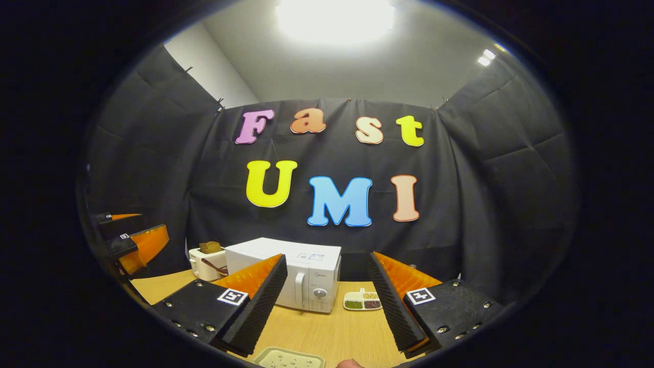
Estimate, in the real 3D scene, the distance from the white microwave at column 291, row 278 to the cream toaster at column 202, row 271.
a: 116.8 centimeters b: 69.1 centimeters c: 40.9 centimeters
c
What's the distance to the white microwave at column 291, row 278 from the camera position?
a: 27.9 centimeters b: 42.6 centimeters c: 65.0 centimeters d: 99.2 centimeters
b
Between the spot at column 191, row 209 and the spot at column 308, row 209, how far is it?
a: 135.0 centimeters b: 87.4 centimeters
b
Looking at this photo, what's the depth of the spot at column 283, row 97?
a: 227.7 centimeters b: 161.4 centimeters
a
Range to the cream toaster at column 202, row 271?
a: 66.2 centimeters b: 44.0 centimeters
b
